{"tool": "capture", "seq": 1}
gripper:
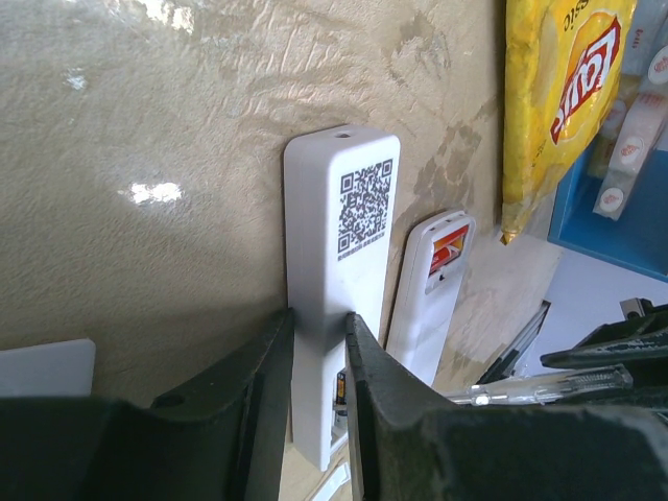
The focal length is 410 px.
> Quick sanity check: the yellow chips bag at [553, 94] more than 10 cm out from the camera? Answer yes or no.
Yes.
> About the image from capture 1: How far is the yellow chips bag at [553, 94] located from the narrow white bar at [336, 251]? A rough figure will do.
About 20 cm.
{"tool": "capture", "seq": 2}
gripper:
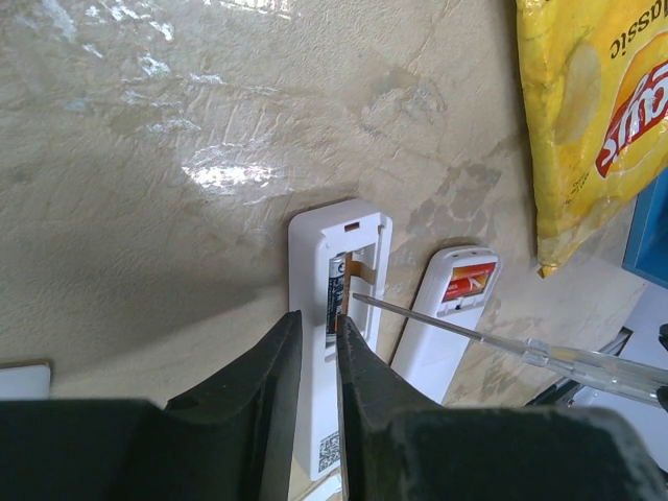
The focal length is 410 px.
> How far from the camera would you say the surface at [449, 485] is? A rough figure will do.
About 3 cm.
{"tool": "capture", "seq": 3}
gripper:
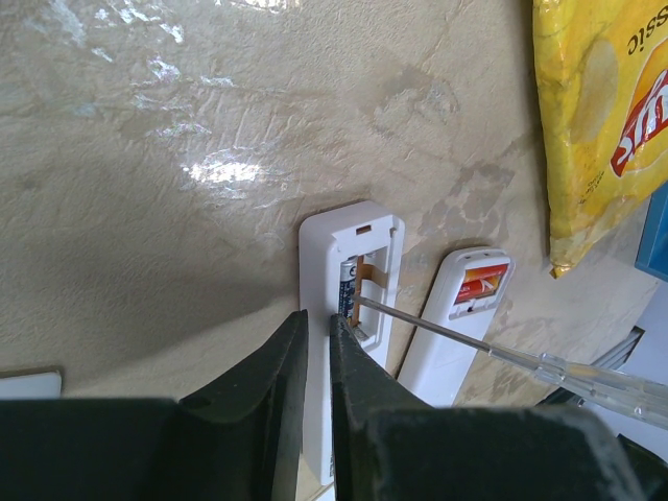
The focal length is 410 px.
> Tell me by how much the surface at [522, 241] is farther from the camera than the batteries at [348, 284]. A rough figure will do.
About 11 cm.
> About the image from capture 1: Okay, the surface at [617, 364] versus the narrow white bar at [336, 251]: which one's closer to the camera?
The narrow white bar at [336, 251].
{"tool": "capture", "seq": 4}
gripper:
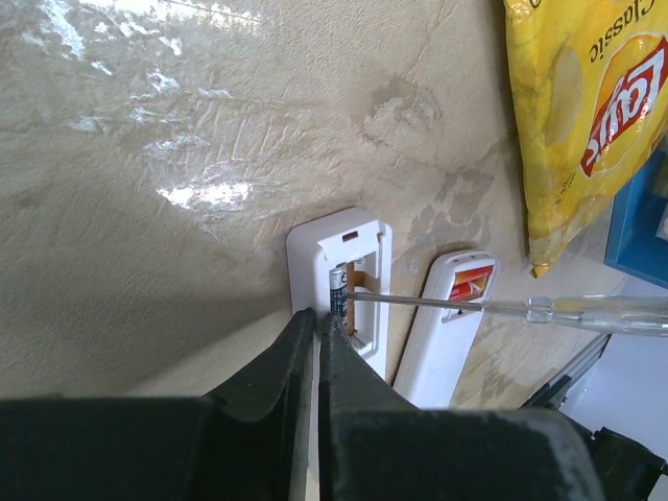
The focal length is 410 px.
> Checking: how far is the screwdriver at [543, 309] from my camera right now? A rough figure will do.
About 14 cm.
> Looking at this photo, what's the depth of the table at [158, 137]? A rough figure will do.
About 10 cm.
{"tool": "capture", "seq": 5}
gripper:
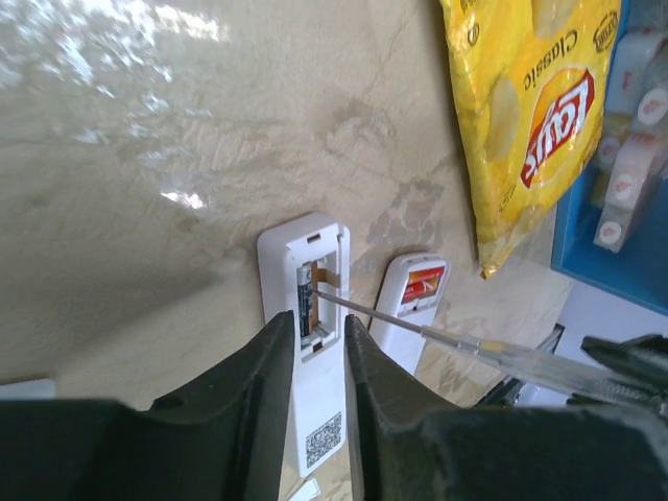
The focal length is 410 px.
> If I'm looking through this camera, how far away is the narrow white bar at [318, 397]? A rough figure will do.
About 20 cm.
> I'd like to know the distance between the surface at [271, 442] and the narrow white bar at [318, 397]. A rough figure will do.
About 11 cm.
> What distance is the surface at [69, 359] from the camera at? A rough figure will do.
About 13 cm.
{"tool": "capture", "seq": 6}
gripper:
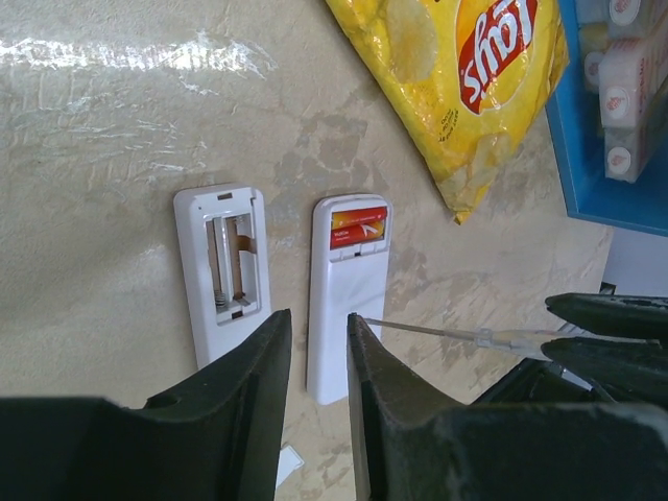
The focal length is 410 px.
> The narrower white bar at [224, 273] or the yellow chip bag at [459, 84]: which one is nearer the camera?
The narrower white bar.
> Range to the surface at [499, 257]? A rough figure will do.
About 40 cm.
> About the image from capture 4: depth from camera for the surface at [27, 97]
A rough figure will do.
About 8 cm.
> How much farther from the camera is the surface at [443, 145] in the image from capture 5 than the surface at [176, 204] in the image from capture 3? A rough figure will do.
12 cm.
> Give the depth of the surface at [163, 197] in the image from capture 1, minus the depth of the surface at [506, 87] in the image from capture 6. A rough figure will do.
-19 cm.
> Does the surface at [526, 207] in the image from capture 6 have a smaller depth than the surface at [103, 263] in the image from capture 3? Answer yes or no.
No.
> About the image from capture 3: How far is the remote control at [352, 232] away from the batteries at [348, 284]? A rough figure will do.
About 2 cm.
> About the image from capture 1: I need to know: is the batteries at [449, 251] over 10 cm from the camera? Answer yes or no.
Yes.
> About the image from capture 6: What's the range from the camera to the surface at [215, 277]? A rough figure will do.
About 19 cm.
